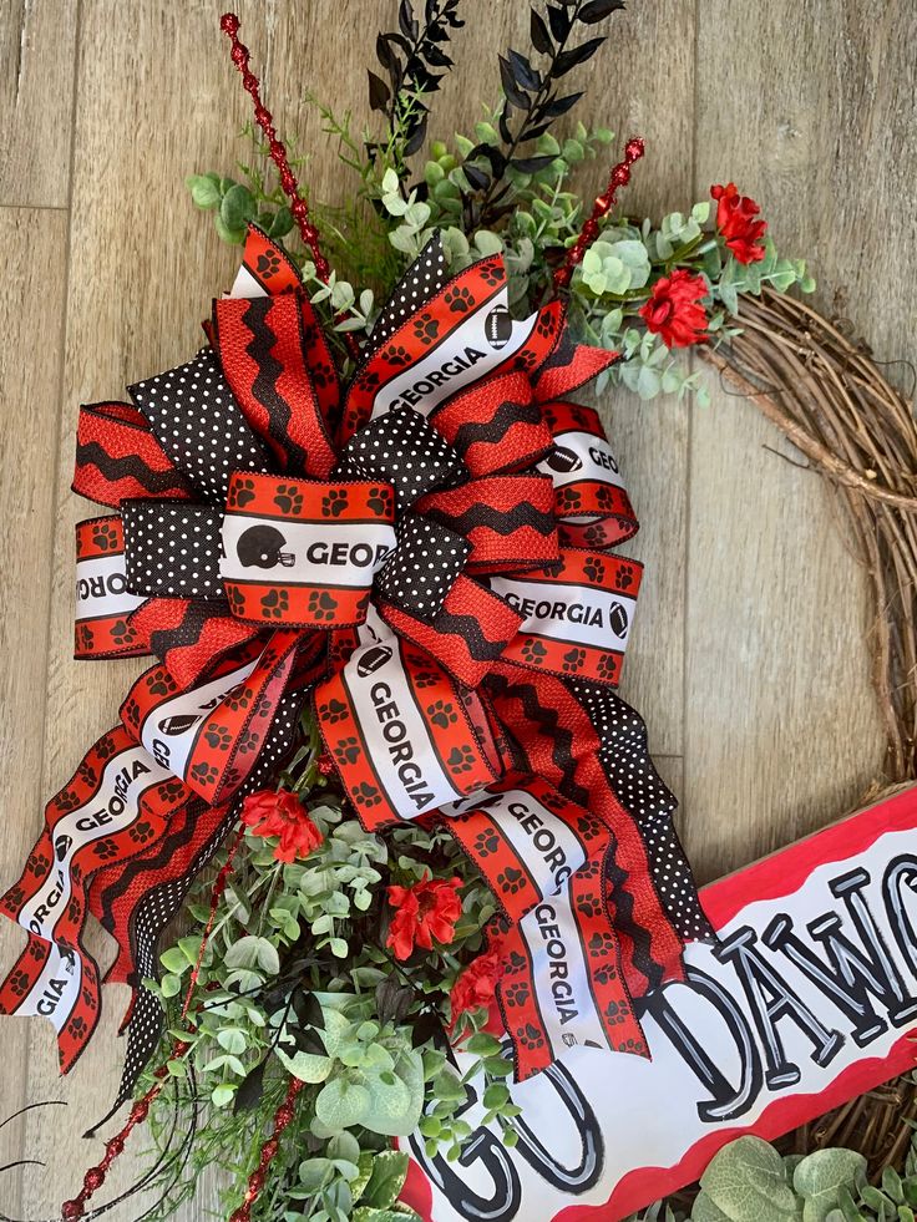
| estimated depth of the red glitter stem located at (279,155) | 732 millimetres. |
| distance camera to the red carnation located at (424,914) | 713 millimetres. |
| real distance the red carnation located at (424,914) to the ribbon loop located at (400,733) | 83 millimetres. |
| viewer distance to the ribbon loop located at (400,733) | 718 millimetres. |
| the spot at (728,967) distance from viewpoint | 782 millimetres. |
| line length the red glitter stem located at (279,155) to the spot at (19,426) | 200 millimetres. |
| the spot at (19,426) distance to camera | 810 millimetres. |
